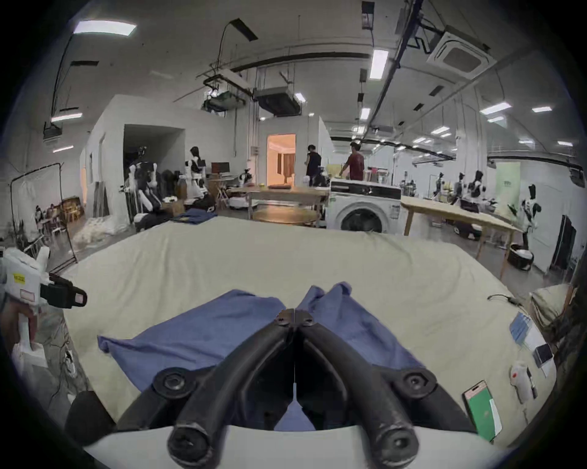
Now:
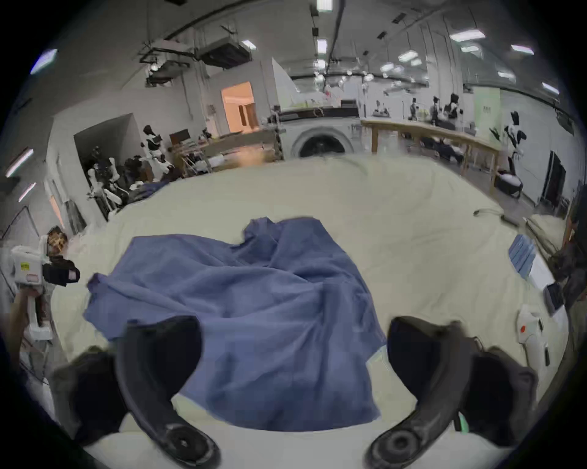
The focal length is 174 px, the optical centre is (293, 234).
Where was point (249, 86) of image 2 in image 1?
[294, 138]
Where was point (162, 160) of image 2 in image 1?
[200, 185]
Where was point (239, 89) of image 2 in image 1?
[284, 138]
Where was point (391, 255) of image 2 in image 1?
[431, 332]
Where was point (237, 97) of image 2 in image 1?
[280, 146]
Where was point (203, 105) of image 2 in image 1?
[248, 145]
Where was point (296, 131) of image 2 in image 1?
[344, 201]
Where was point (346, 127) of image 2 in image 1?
[387, 206]
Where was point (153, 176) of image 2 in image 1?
[186, 195]
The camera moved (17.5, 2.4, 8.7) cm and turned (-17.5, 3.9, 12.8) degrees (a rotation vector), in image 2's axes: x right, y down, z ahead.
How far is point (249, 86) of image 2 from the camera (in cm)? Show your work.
In image 1: (294, 138)
Lens distortion: too large to triangulate
Estimated depth ≈ 431.4 cm
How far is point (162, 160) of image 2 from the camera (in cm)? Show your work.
In image 1: (200, 185)
Lens distortion: too large to triangulate
Estimated depth ≈ 276.3 cm
